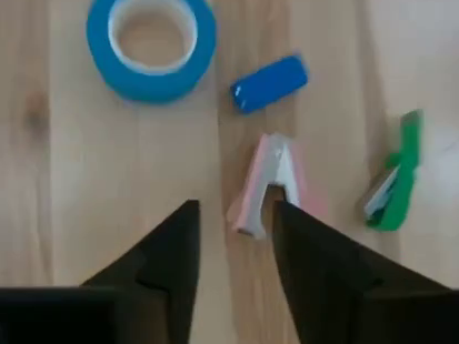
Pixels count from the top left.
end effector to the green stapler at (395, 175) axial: 8.8 cm.
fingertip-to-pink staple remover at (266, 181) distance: 8.0 cm.
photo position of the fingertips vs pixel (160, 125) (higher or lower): Lower.
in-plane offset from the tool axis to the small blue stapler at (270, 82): Right by 2.2 cm, then up by 2.6 cm.
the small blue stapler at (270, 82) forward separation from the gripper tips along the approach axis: 8.8 cm.
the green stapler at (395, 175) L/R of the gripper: Right.
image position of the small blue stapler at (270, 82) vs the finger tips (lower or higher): Higher.
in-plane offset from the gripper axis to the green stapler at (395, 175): Right by 9.6 cm, then down by 2.6 cm.
